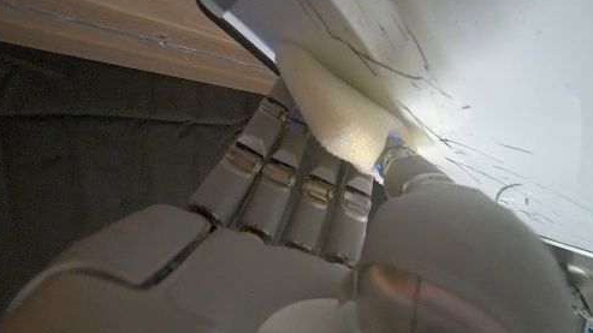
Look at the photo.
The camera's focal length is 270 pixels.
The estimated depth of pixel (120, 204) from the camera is 21.8 in.
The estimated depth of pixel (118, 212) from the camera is 21.7 in.
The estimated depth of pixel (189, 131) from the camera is 23.6 in.
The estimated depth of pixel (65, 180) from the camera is 20.0 in.
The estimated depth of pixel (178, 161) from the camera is 23.4 in.
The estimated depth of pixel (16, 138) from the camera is 18.7 in.
